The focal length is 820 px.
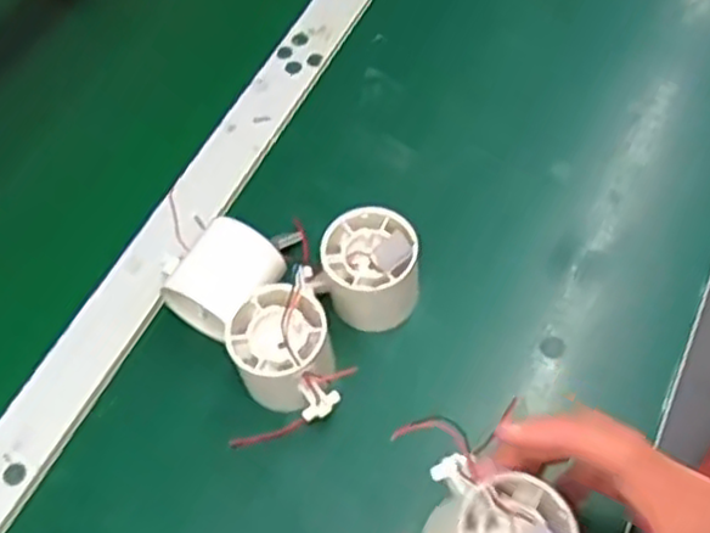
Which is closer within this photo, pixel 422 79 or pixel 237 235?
pixel 237 235

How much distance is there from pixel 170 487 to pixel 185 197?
0.187 m

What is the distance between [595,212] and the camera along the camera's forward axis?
1.710 ft

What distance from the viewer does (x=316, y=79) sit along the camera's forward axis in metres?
0.598

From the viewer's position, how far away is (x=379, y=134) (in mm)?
568

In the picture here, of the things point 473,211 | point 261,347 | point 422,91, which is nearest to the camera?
point 261,347

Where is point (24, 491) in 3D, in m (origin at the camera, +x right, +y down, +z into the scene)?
(-0.181, 0.123, 0.455)

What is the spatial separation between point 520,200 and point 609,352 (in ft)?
0.389

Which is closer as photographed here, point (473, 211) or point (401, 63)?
point (473, 211)

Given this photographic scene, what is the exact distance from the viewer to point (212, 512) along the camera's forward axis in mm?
456

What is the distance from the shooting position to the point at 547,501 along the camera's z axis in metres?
0.359

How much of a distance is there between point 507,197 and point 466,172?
34 millimetres

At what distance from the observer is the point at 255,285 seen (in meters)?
0.456

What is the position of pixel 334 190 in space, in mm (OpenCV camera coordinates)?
(-13, -50, 540)

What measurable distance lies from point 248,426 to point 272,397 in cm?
2.2

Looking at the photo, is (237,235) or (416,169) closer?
(237,235)

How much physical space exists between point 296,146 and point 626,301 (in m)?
0.238

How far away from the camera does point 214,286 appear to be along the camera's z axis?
1.508 ft

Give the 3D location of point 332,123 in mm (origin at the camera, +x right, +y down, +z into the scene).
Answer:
(-16, -100, 577)

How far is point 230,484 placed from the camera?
1.514 feet

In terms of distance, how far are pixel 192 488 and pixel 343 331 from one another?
123 millimetres

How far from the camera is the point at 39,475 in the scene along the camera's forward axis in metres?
0.459

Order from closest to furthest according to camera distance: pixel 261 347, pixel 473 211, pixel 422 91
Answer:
pixel 261 347, pixel 473 211, pixel 422 91
